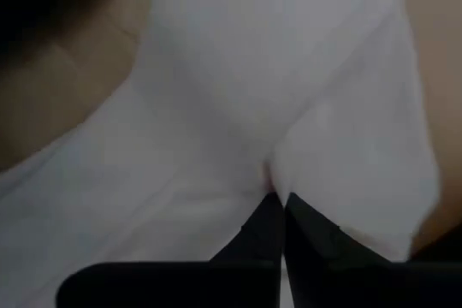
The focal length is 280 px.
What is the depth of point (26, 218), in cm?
11.8
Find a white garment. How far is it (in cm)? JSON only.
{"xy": [275, 80], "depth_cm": 11.2}
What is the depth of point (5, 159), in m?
0.11
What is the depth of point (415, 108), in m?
0.12
